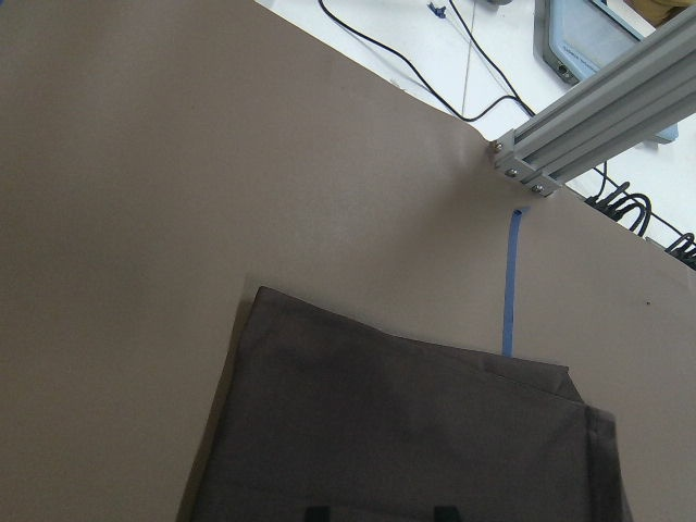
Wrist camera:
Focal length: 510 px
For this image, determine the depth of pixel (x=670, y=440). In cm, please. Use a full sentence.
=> Pixel (x=670, y=440) appears at a camera distance of 45.5 cm.
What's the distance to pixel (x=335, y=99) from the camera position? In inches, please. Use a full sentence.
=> Pixel (x=335, y=99) lies at roughly 15.3 in from the camera.
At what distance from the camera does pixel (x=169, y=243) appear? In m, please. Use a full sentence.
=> The camera sees pixel (x=169, y=243) at a depth of 0.290 m.
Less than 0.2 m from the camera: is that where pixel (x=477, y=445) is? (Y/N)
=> N
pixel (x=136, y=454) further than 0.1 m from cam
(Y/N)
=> Y
